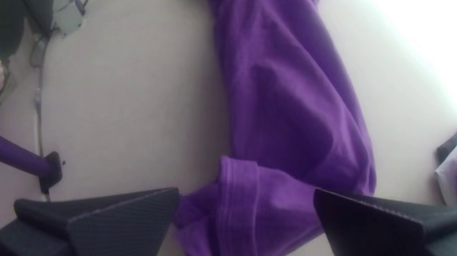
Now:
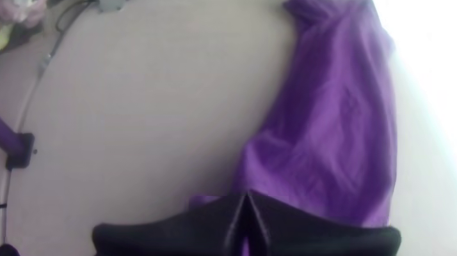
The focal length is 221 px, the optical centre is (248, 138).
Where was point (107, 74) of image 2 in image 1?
[97, 77]
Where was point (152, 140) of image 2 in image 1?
[155, 105]
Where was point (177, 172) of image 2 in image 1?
[183, 117]
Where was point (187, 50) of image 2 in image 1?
[154, 32]
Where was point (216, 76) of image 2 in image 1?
[184, 41]
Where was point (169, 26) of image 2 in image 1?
[131, 20]
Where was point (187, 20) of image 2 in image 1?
[142, 10]
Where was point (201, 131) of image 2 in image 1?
[189, 83]
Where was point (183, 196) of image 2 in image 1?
[195, 133]
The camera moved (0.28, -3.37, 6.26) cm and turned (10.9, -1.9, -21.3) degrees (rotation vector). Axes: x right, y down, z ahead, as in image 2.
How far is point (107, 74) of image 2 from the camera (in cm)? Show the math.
Match in image 1: (97, 77)
Lens distortion: too large to triangulate
Depth ≈ 24.0 cm
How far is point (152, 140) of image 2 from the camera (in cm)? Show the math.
Match in image 1: (155, 105)
Lens distortion: too large to triangulate
Depth ≈ 21.1 cm
